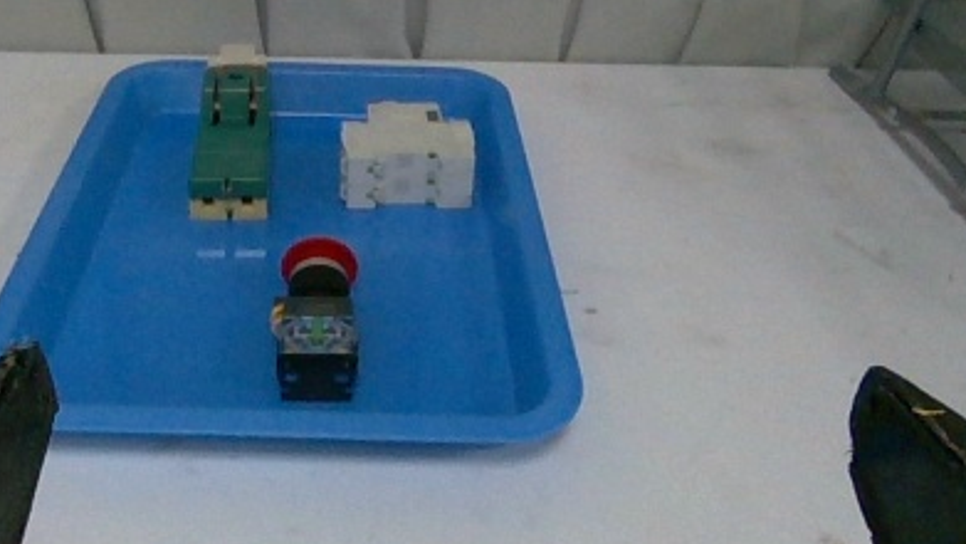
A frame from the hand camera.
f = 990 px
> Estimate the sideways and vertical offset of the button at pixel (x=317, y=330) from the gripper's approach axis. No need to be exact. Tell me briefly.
You'd move 2 centimeters to the left and 23 centimeters down.
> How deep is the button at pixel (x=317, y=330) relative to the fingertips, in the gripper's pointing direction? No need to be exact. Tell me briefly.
Approx. 27 centimeters.
